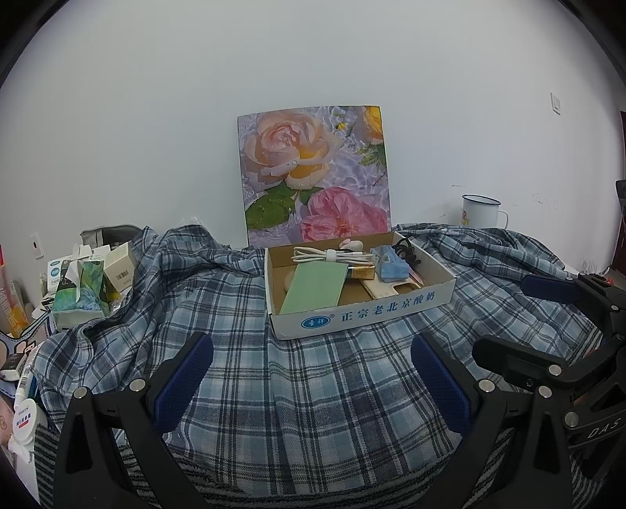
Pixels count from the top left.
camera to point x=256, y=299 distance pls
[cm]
33.6 centimetres
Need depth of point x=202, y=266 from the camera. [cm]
40.6 centimetres
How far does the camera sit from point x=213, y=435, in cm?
14.9 centimetres
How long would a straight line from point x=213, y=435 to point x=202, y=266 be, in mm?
315 millimetres
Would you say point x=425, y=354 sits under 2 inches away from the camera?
no
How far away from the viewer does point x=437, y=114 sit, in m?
0.452 metres
